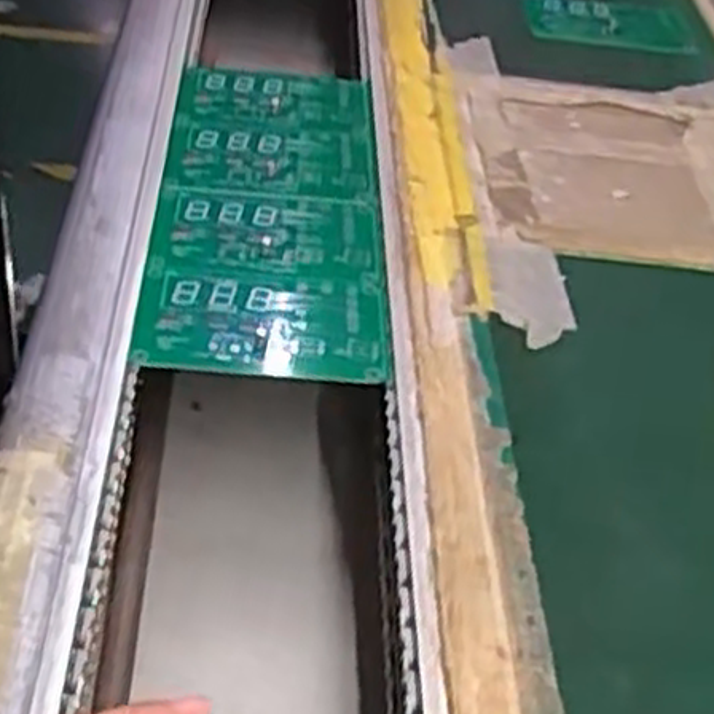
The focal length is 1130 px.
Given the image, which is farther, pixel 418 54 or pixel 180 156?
pixel 418 54

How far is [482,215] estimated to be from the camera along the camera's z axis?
65.3 centimetres

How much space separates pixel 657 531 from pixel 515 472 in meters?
0.06

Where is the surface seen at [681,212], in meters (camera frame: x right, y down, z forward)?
(0.191, -0.086, 0.688)

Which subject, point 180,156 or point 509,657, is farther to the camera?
point 180,156

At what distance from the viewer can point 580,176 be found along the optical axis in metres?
0.71

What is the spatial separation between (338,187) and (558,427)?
236 mm

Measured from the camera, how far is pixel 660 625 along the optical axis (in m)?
0.44

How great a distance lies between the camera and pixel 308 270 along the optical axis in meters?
0.60

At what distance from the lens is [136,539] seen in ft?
1.80

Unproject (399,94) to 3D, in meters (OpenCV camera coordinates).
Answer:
(0.028, -0.177, 0.769)

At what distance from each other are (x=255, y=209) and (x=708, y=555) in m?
0.31

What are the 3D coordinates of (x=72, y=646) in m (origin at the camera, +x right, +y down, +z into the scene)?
(-0.102, 0.104, 0.397)

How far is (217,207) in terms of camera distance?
0.64 m

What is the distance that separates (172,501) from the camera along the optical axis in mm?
597

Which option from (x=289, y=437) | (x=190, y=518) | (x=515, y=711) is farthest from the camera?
(x=289, y=437)

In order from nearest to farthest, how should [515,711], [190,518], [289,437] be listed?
[515,711] → [190,518] → [289,437]

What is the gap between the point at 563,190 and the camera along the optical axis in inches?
27.31

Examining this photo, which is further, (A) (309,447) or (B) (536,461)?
(A) (309,447)

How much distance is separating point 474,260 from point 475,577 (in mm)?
216

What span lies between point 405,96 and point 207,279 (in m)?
0.25

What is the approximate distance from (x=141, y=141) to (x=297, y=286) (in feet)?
0.55

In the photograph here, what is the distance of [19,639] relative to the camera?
1.284 feet
